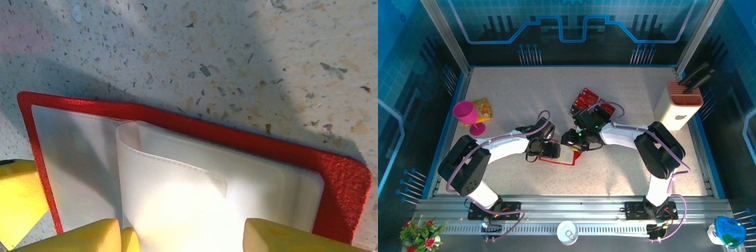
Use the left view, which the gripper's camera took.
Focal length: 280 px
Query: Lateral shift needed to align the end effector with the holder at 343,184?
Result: 4.7 cm to the right or so.
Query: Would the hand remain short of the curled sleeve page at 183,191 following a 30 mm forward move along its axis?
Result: nope
